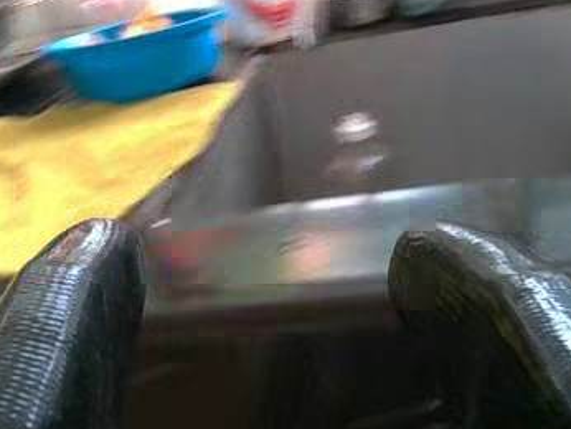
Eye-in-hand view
The spot at pixel <304, 124> lies at roughly 694mm from the camera.
Seen from the camera, the spot at pixel <340, 157> lies at a depth of 606mm.
The spot at pixel <131, 322> has a depth from the camera of 97mm.
In this image, the depth of the spot at pixel <208, 94> is roughly 518mm.
Straight-line distance, the spot at pixel <340, 157> to the spot at pixel <304, 124>: 103mm.
